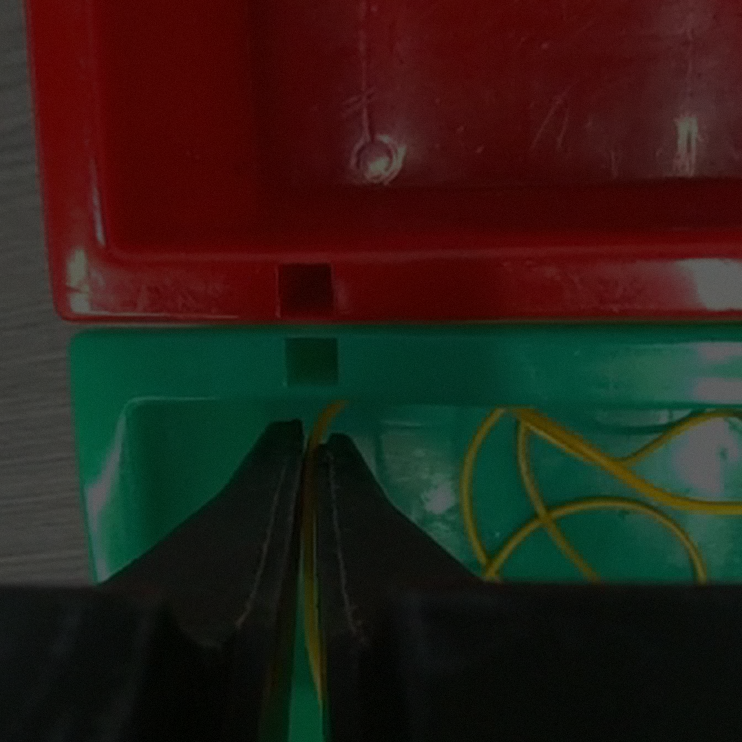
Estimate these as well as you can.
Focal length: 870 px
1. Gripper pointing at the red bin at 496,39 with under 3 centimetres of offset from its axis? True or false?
false
